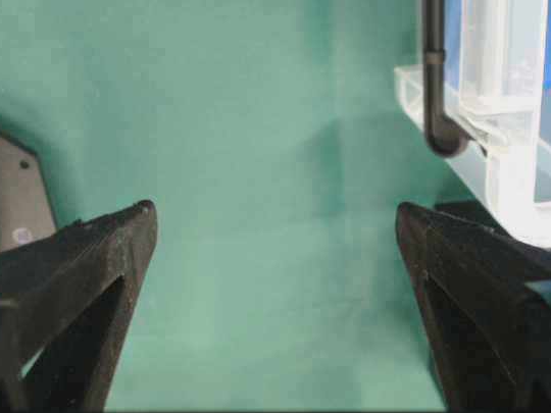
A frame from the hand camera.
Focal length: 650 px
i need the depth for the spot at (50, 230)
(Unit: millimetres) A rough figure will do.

approximately 394 millimeters

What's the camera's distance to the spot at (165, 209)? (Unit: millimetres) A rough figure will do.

approximately 414 millimeters

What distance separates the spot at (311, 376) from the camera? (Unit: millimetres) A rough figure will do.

approximately 482 millimeters

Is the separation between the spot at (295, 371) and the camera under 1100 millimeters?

yes

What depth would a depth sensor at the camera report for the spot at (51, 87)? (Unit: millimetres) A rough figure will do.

approximately 374 millimeters

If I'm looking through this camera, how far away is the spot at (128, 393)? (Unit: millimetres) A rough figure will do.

approximately 472 millimeters

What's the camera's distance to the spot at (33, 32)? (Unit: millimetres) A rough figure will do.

approximately 360 millimeters

